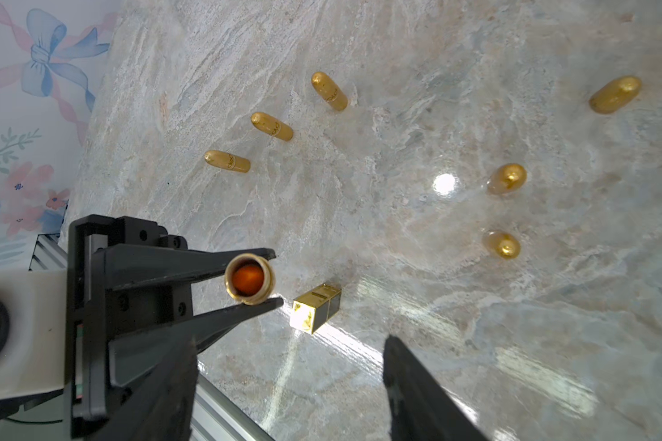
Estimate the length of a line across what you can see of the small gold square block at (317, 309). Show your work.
Physical span ~ 3.2 cm
Opposite edges: (304, 294), (327, 320)
Apparent span = sqrt((327 - 304)**2 + (320 - 294)**2) = 35 px
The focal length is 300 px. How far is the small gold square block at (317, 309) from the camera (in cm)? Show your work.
Depth = focal length * physical span / apparent span = 300 * 3.2 / 35 = 27.4 cm
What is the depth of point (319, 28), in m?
0.38
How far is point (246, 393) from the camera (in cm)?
37.5
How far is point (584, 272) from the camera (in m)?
0.24
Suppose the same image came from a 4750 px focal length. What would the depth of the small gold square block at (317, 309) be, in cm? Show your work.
Depth = focal length * physical span / apparent span = 4750 * 3.2 / 35 = 434.3 cm
